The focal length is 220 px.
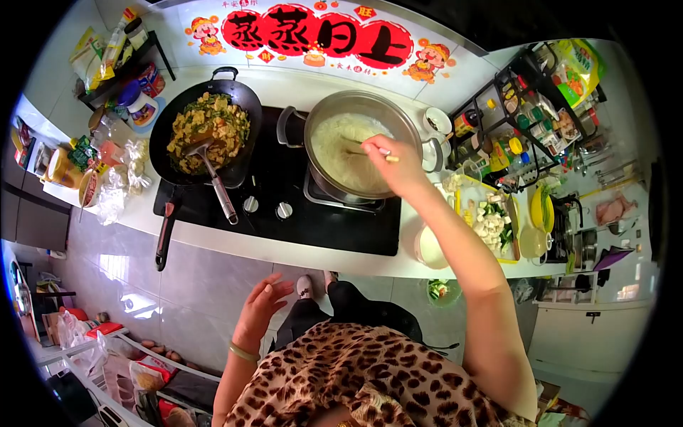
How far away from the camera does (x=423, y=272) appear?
599 millimetres

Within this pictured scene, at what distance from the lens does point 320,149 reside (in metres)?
0.490

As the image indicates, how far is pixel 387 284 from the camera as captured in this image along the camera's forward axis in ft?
4.672

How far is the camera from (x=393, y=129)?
1.717 ft

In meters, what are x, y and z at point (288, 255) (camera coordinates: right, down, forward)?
(-0.114, 0.111, 0.552)

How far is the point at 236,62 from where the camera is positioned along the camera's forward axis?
56.5cm

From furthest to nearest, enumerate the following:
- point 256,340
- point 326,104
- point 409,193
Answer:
point 326,104 → point 256,340 → point 409,193

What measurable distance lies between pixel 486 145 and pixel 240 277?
4.514ft

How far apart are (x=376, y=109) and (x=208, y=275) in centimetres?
131.9

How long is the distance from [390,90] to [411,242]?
52.1cm

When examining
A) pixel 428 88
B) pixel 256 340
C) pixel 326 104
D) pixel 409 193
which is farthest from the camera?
pixel 428 88

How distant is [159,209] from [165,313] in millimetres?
1152

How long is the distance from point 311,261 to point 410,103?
0.654 m

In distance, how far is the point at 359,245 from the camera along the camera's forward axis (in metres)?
0.590

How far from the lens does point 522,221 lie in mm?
819

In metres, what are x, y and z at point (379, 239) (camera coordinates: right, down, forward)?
(0.131, 0.077, 0.598)

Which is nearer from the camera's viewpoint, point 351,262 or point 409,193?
point 409,193

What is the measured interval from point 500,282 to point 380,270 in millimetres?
375

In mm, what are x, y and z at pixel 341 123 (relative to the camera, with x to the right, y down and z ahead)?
(23, -220, 512)

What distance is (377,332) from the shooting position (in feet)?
0.956

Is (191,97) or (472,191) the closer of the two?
(191,97)

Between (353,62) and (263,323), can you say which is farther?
(353,62)

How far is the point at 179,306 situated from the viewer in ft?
3.580
